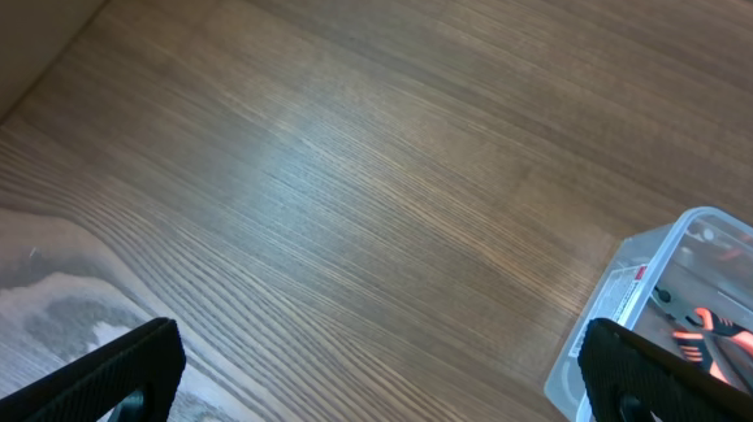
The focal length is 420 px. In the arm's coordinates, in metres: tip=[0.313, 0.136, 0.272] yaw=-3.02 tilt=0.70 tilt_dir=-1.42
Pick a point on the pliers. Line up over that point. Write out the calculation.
Pliers: at (699, 323)
Where the gripper would land: (391, 304)
Offset right in the image: about 0.266 m
Offset up in the image: about -0.015 m
Image right, in the arm's axes = (cos(yaw), sin(yaw)) = (cos(-3.02), sin(-3.02)) = (-0.993, -0.121)
Image up, in the arm's axes = (-sin(yaw), cos(yaw)) = (0.121, -0.993)
Move = offset right * image right + offset up * image up = 0.266 * (-0.993, -0.121) + (-0.015) * (0.121, -0.993) = (-0.266, -0.017) m
Goal = tip + move = (0.313, 0.136) + (-0.266, -0.017) = (0.047, 0.119) m
Length of the move = sqrt((-0.266)^2 + (-0.017)^2) = 0.267 m
Lined up before moving (within 0.02 m)? 0.267 >= 0.02, so no
